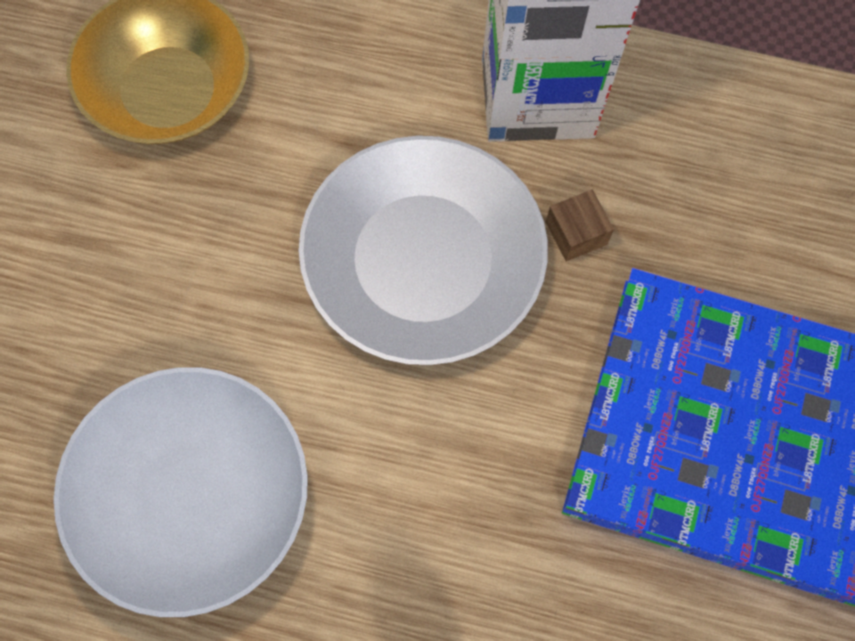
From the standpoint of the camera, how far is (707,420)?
70.7 centimetres

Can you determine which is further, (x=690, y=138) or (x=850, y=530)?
(x=690, y=138)

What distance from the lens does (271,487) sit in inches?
27.64

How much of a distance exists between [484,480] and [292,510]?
0.12 metres

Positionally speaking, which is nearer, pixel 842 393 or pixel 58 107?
pixel 842 393

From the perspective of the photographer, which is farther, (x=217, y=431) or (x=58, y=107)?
(x=58, y=107)

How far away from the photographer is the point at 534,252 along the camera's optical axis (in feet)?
2.45

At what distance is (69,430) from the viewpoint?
722mm

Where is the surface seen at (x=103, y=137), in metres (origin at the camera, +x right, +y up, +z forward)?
(-0.231, 0.131, 0.794)

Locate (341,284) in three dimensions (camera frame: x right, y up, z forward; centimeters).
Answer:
(-5.8, 2.4, 74.8)

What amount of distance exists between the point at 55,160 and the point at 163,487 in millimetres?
253

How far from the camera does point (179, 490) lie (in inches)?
27.79

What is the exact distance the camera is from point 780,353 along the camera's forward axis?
0.72 meters

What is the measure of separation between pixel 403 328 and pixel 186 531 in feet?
0.63

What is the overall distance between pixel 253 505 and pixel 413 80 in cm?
32.9

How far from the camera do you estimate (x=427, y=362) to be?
2.352 ft

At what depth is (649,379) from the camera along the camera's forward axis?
28.17 inches

